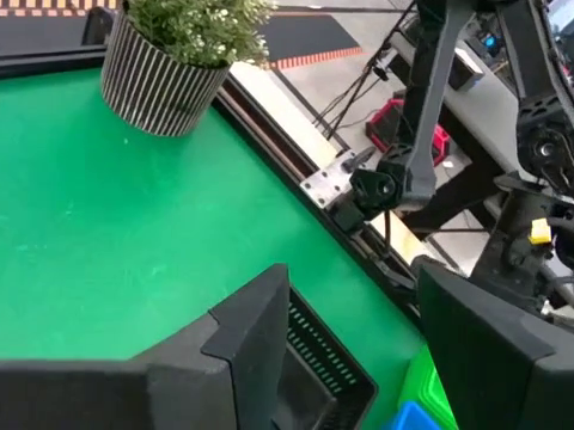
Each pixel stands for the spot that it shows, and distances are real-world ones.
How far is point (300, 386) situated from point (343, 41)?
3251 millimetres

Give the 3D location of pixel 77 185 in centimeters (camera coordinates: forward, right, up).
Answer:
(41.0, -21.3, 3.0)

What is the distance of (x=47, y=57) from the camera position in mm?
467

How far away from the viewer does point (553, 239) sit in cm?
35.5

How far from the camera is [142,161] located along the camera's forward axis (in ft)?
1.542

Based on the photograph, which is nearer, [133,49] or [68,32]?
[133,49]

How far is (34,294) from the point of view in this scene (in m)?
0.334

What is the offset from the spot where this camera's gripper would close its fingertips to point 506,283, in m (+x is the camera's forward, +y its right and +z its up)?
(0.239, 0.188, -0.045)

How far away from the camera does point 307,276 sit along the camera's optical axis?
1.641 ft

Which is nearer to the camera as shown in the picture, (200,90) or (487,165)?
(200,90)

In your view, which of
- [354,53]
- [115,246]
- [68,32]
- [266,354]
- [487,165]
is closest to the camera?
[266,354]

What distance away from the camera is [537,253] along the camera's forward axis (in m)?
0.353

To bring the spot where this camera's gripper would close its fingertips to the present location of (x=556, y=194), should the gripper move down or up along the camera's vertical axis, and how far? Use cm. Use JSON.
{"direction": "up", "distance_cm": 4.1}

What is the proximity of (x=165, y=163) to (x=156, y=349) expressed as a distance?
0.449 metres

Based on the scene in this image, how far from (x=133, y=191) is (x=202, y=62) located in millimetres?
160

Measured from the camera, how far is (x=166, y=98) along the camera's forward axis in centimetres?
45.8

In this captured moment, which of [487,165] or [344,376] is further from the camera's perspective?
[487,165]

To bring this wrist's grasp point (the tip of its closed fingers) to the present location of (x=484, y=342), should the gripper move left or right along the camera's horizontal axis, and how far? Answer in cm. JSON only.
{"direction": "right", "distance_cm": 1.7}

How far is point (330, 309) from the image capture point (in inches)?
19.24

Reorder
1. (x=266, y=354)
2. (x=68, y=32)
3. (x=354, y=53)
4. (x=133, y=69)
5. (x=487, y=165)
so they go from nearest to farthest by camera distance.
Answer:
(x=266, y=354) → (x=133, y=69) → (x=487, y=165) → (x=68, y=32) → (x=354, y=53)

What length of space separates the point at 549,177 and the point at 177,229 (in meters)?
0.389

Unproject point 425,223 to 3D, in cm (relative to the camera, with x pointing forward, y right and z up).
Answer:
(90.5, 33.2, -2.1)

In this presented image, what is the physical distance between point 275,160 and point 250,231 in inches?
5.38

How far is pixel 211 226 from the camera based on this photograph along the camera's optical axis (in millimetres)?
468

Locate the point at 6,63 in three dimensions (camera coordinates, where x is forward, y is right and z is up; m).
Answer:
(0.432, -0.296, 0.160)

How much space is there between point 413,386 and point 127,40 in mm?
496

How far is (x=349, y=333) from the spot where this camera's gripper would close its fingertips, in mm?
400
